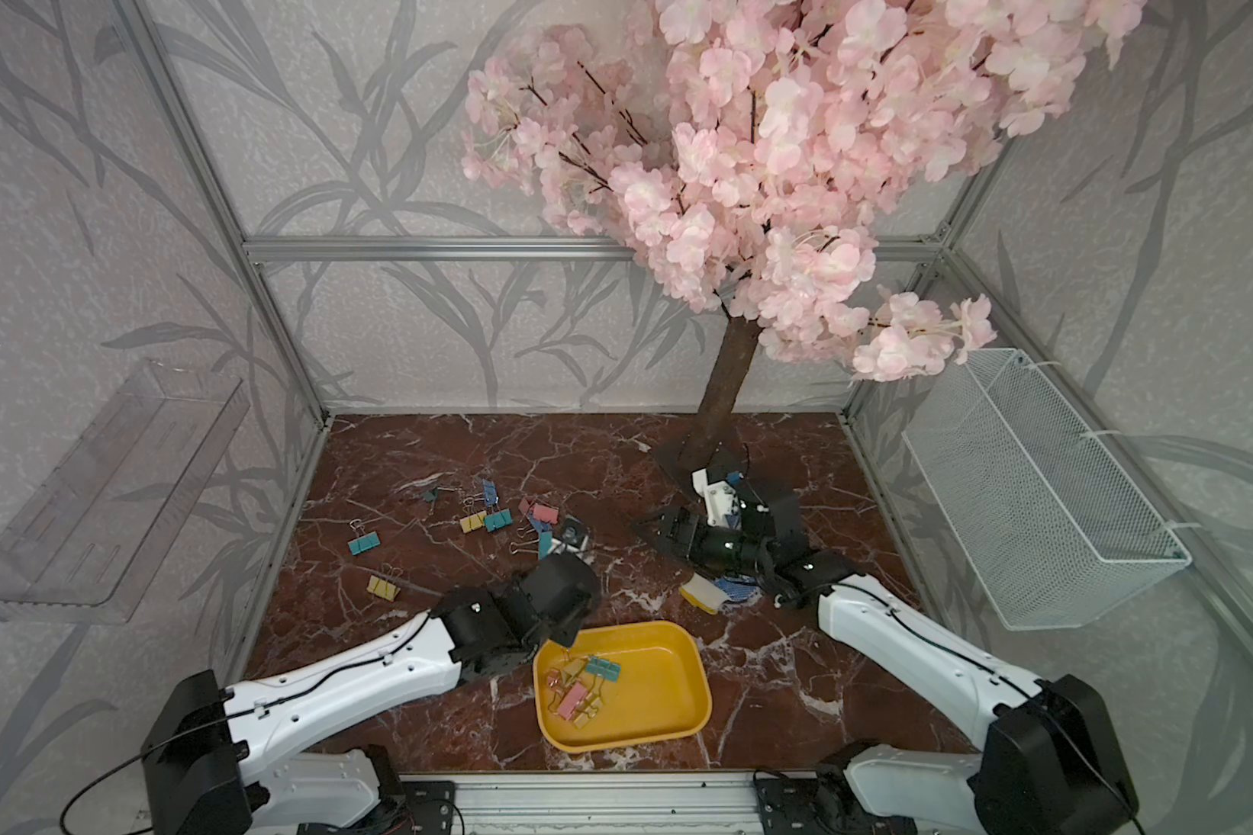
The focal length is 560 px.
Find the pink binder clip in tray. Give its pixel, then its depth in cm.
(569, 704), 80.1 cm
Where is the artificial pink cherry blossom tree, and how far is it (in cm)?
(733, 159), 48.1 cm
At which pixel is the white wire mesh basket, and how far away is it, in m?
(1074, 544), 0.602 m
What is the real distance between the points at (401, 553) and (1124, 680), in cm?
103.1
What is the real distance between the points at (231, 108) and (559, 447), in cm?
76.5
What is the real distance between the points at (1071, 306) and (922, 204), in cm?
29.4
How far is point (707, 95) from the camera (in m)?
0.435
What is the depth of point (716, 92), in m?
0.434
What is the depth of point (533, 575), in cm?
57.2
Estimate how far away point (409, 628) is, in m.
0.507
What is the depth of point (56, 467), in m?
0.628
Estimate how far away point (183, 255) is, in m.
0.846
